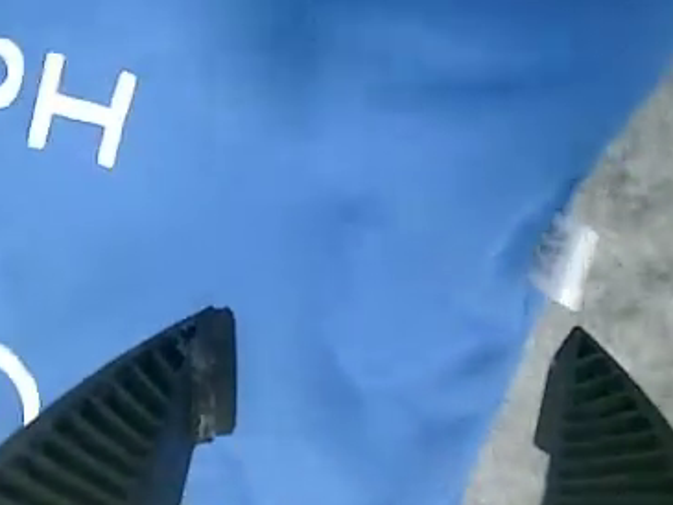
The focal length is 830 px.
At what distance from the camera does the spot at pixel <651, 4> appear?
157 mm.
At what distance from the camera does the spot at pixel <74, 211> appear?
180 mm.
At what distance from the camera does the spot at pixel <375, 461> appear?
201 mm.
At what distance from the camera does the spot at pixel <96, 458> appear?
98 mm.
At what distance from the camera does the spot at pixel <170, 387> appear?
114 mm.
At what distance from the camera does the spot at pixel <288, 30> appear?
162 mm.
